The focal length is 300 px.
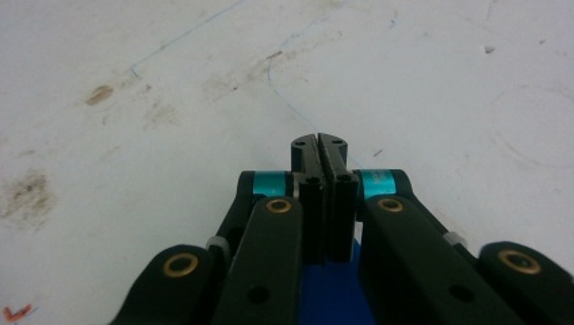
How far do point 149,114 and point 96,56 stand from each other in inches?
2.57

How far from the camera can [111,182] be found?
5.76 inches

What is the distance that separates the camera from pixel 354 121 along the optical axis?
0.512 feet

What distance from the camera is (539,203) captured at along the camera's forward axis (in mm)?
132

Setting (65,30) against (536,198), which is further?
(65,30)

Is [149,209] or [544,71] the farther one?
[544,71]

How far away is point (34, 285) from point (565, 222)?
23.1cm

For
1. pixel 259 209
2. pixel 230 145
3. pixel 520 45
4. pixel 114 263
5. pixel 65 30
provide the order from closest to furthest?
pixel 259 209 → pixel 114 263 → pixel 230 145 → pixel 520 45 → pixel 65 30

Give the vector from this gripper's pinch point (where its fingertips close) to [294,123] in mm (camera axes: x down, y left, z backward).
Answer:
(-27, 5, -44)

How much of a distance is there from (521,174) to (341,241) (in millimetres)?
110

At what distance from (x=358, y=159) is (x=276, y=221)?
88 mm

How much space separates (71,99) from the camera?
6.77 inches

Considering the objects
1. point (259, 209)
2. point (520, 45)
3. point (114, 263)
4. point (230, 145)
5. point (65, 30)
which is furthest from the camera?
point (65, 30)

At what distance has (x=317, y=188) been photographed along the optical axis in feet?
0.267

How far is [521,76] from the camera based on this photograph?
164 mm

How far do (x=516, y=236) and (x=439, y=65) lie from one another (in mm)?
100

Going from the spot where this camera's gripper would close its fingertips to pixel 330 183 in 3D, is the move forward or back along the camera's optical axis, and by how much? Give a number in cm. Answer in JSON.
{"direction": "back", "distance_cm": 2.8}

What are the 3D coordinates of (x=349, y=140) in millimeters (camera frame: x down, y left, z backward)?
(-11, -32, -151)

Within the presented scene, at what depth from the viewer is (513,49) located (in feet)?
0.571

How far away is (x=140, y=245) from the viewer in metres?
0.131

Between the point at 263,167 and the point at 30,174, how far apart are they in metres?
0.121

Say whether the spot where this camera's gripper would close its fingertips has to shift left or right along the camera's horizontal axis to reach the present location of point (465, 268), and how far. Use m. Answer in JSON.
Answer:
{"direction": "right", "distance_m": 0.024}

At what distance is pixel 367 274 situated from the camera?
74 millimetres

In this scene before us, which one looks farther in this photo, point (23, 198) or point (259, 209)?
point (23, 198)

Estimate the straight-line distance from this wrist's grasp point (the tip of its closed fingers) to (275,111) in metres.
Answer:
0.061

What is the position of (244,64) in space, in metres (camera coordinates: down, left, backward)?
(-0.059, 0.026, -0.178)

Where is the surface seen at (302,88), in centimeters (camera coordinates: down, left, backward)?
(-4.2, -0.9, -16.8)
